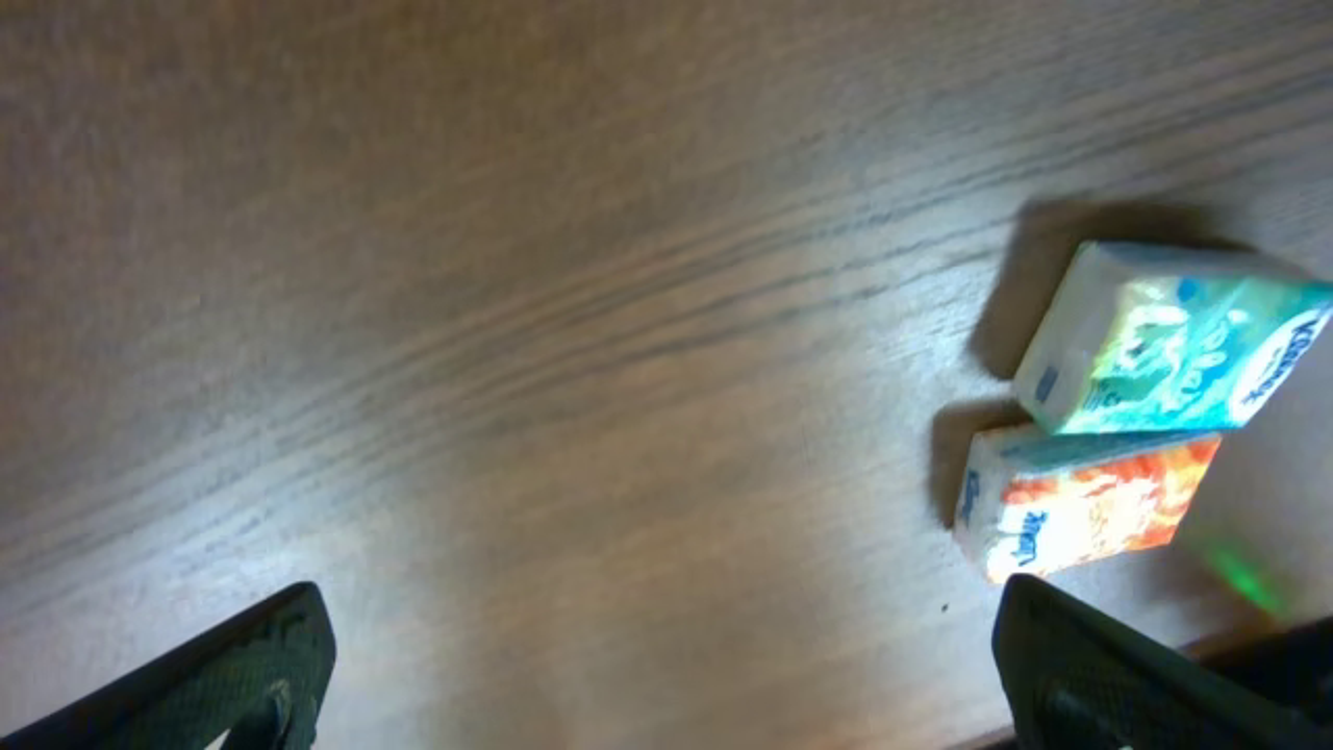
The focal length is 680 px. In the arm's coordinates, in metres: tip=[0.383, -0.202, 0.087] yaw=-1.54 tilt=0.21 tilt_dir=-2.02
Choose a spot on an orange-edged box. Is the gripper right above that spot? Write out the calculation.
Orange-edged box: at (1075, 498)
Spot straight below the gripper: (597, 315)
Error right in the image ≈ 0.147 m
Error up in the image ≈ -0.067 m
Image right, in the arm's axes = (cos(yaw), sin(yaw)) = (cos(-1.54), sin(-1.54)) = (0.031, -1.000)
Image up, in the arm's axes = (-sin(yaw), cos(yaw)) = (1.000, 0.031)
Move = error right × image right + error up × image up = 0.147 × (0.031, -1.000) + (-0.067) × (1.000, 0.031) = (-0.062, -0.149) m
Target = tip + move = (0.383, -0.202) + (-0.062, -0.149) = (0.321, -0.351) m
Length of the move = √((-0.062)² + (-0.149)²) = 0.161 m
Lined up (within 0.02 m)? 0.161 ≥ 0.02, so no
